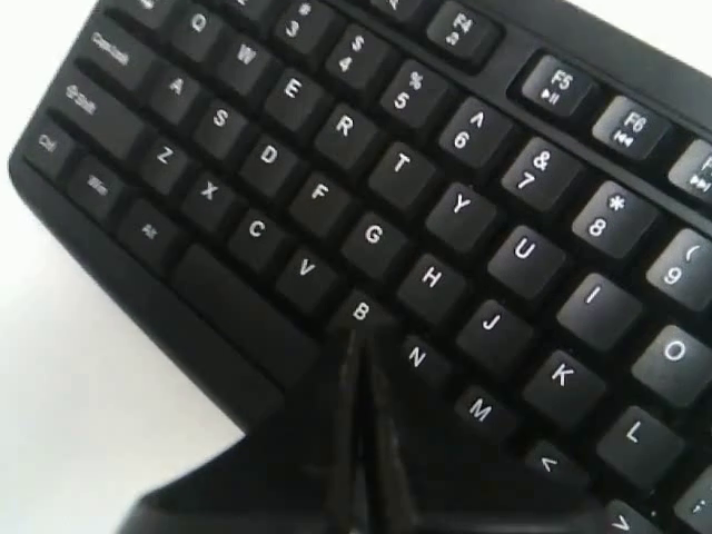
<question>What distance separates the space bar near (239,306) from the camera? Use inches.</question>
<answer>6.2 inches</answer>
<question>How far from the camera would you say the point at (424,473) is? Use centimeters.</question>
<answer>6.3 centimeters</answer>
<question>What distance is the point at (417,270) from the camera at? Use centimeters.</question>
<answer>14.2 centimeters</answer>
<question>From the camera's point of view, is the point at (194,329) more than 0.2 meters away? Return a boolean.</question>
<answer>False</answer>
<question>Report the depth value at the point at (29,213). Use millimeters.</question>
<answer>202 millimeters</answer>
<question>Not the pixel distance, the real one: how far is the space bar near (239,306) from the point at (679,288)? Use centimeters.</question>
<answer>11.1 centimeters</answer>
